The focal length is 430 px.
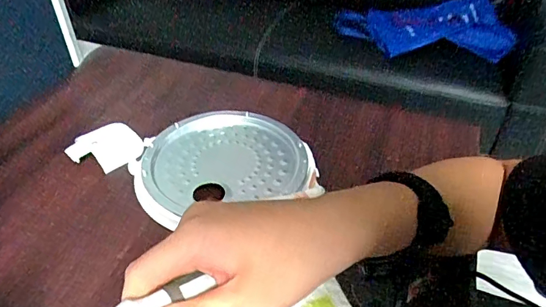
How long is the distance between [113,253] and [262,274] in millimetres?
259

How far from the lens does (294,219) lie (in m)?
0.24

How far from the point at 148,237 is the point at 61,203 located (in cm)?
11.1

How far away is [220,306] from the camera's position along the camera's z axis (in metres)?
0.21

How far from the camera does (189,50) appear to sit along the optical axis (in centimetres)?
73.3

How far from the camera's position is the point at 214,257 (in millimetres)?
214

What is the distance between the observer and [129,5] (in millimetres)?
741

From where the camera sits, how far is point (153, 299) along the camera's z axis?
22.0 cm

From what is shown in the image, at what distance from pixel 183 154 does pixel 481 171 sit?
0.31 meters

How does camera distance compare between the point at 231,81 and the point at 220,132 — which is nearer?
the point at 220,132

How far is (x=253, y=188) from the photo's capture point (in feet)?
1.52

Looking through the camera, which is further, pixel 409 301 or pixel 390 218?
pixel 409 301

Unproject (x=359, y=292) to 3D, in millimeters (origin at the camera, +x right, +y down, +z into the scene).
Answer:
(69, 110, 344)

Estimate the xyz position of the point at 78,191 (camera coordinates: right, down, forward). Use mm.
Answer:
(-214, 42, 475)

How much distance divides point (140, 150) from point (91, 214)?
10.7 cm

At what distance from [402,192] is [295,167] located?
20.5cm

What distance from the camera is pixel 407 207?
278 mm

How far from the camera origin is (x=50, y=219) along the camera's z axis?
1.470 feet

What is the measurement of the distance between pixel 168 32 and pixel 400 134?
0.42 meters

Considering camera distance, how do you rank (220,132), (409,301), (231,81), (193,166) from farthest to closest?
(231,81) > (220,132) > (193,166) > (409,301)

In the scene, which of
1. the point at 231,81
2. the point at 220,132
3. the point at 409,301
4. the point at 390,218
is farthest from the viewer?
the point at 231,81

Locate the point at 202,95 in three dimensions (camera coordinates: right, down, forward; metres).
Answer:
(-0.128, -0.106, 0.786)
